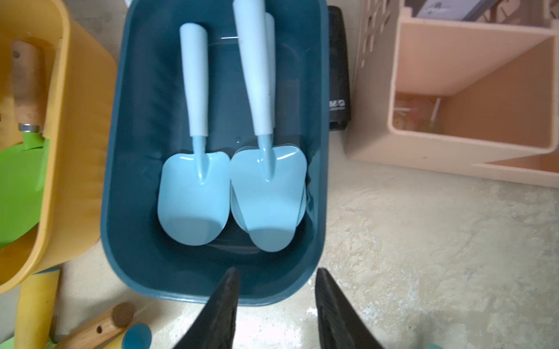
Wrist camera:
> Is your hand currently to the left of the blue box at pixel (166,269)?
no
> Does the gripper move toward the wooden handle at pixel (109,324) when it travels right?
no
> To get the blue box at pixel (166,269) to the wooden handle at pixel (109,324), which way does it have to go in the frame: down or up?
down
